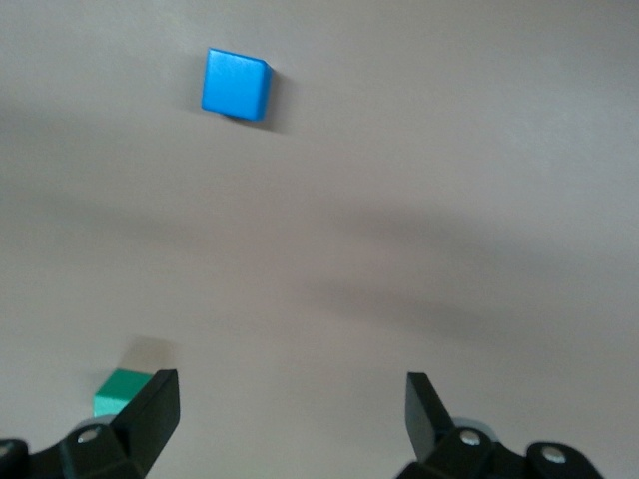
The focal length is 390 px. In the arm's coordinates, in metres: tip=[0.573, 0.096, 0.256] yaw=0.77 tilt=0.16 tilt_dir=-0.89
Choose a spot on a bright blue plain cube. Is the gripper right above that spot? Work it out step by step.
Bright blue plain cube: pixel (236, 79)
Going straight down, the gripper lands at: (312, 229)
Error right in the picture ≈ -0.063 m
Error up in the picture ≈ 0.146 m
Picture right, in the arm's axes = (cos(yaw), sin(yaw)) = (cos(0.77), sin(0.77)) = (0.718, 0.696)
Picture up, in the arm's axes = (-sin(yaw), cos(yaw)) = (-0.696, 0.718)
Move = error right × picture right + error up × picture up = -0.063 × (0.718, 0.696) + 0.146 × (-0.696, 0.718) = (-0.147, 0.061) m
Goal = tip + move = (0.573, 0.096) + (-0.147, 0.061) = (0.426, 0.157) m
Distance to move = √((-0.147)² + 0.061²) = 0.159 m
Lined up (within 0.02 m)? 0.159 ≥ 0.02, so no
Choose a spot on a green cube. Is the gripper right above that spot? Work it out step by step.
Green cube: pixel (125, 383)
Going straight down, the gripper lands at: (312, 229)
Error right in the picture ≈ -0.224 m
Error up in the picture ≈ -0.182 m
Picture right, in the arm's axes = (cos(yaw), sin(yaw)) = (cos(0.77), sin(0.77)) = (0.718, 0.696)
Picture up, in the arm's axes = (-sin(yaw), cos(yaw)) = (-0.696, 0.718)
Move = error right × picture right + error up × picture up = -0.224 × (0.718, 0.696) + (-0.182) × (-0.696, 0.718) = (-0.034, -0.287) m
Goal = tip + move = (0.573, 0.096) + (-0.034, -0.287) = (0.539, -0.191) m
Distance to move = √((-0.034)² + (-0.287)²) = 0.289 m
Lined up (within 0.02 m)? 0.289 ≥ 0.02, so no
